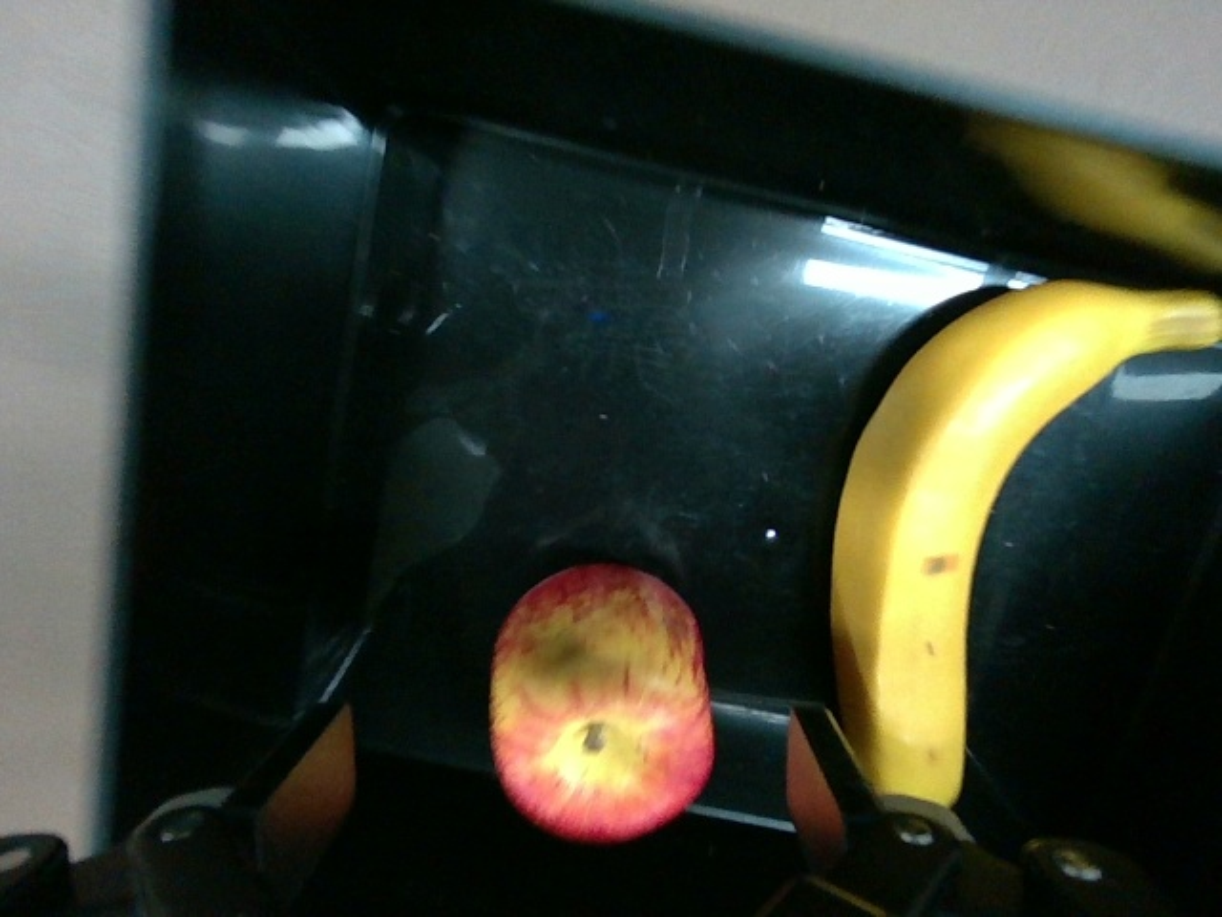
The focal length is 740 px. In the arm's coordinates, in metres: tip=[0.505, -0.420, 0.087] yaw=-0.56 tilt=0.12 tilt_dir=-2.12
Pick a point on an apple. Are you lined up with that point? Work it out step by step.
Apple: at (604, 702)
Where the gripper would land: (576, 683)
Gap right in the image ~ 0.007 m
Gap up in the image ~ -0.005 m
Image right, in the arm's axes = (cos(yaw), sin(yaw)) = (cos(-0.56), sin(-0.56)) = (0.847, -0.531)
Image up, in the arm's axes = (-sin(yaw), cos(yaw)) = (0.531, 0.847)
Move = gap right * image right + gap up * image up = 0.007 * (0.847, -0.531) + (-0.005) * (0.531, 0.847) = (0.003, -0.008) m
New position = tip + move = (0.505, -0.420) + (0.003, -0.008) = (0.508, -0.428) m
Length of the move = sqrt(0.003**2 + (-0.008)**2) = 0.009 m
Lined up (within 0.02 m)? 0.009 < 0.02, so yes
